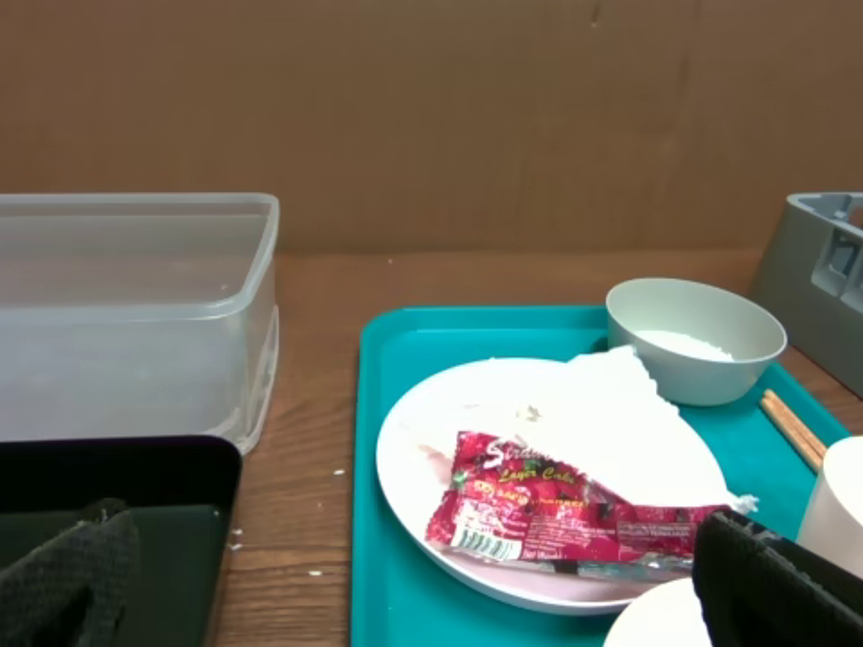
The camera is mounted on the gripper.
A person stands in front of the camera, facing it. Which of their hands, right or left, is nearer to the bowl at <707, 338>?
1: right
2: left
2: left
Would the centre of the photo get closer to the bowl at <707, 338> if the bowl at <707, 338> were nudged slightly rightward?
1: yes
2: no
2: no
